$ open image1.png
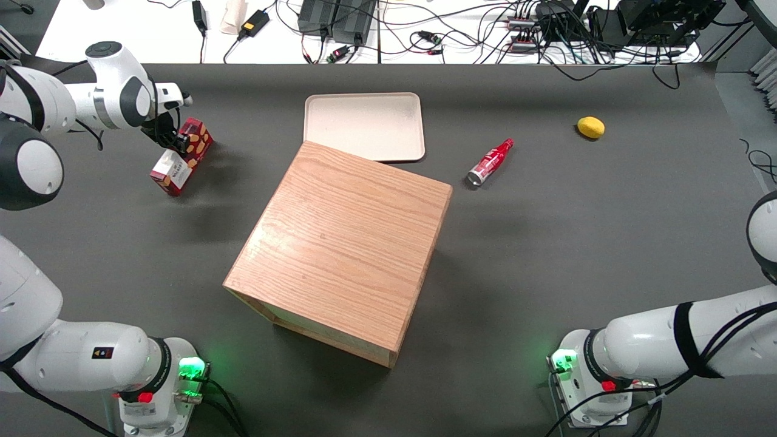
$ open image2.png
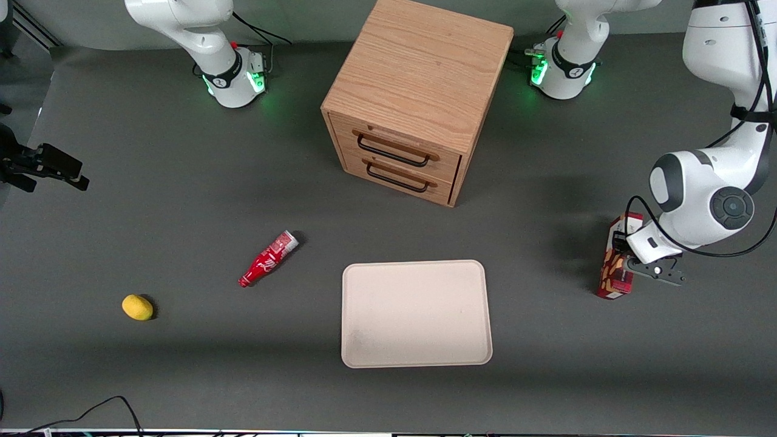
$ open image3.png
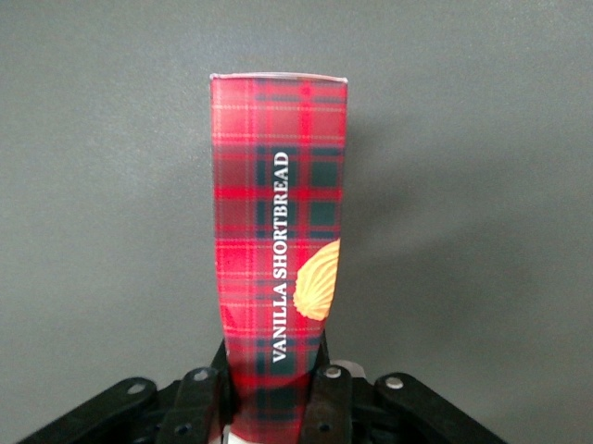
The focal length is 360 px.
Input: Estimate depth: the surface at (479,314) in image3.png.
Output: 0.229 meters
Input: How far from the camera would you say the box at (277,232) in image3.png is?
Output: 0.111 meters
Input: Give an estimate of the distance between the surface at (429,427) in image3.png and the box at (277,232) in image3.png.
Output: 0.066 meters
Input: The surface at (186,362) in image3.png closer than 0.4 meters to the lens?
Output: yes
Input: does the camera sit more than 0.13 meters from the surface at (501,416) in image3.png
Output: yes
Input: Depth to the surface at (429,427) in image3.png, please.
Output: 0.089 meters
